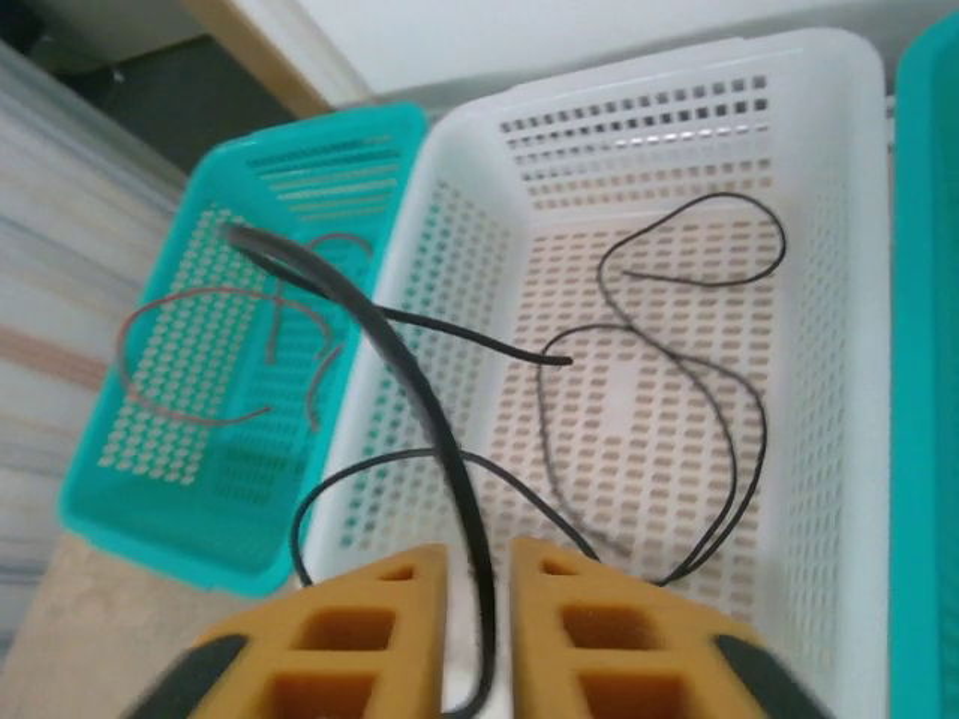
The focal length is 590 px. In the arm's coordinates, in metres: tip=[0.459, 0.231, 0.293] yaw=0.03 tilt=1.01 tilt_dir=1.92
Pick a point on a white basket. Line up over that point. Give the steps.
White basket: at (547, 168)
Where the gripper would land: (711, 626)
Offset right in the picture ≈ -0.056 m
Offset up in the picture ≈ 0.297 m
Picture right, in the arm's axes = (cos(yaw), sin(yaw)) = (cos(0.03), sin(0.03)) = (1.000, 0.030)
Picture up, in the arm's axes = (-sin(yaw), cos(yaw)) = (-0.030, 1.000)
Move = offset right × picture right + offset up × picture up = -0.056 × (1.000, 0.030) + 0.297 × (-0.030, 1.000) = (-0.065, 0.295) m
New position = tip + move = (0.459, 0.231) + (-0.065, 0.295) = (0.394, 0.526) m
Distance to move = √((-0.065)² + 0.295²) = 0.302 m
Already lined up (within 0.02 m)? 0.302 ≥ 0.02, so no
